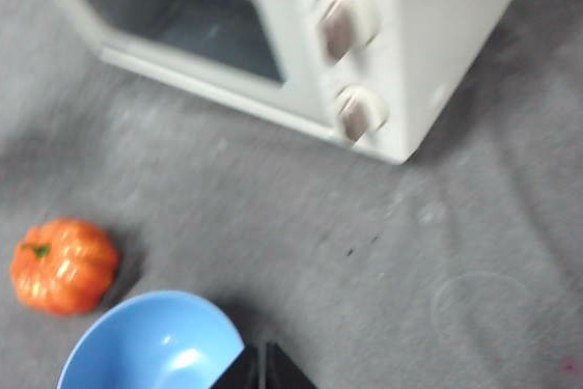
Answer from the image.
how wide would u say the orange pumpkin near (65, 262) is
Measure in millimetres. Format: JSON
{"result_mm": 84}
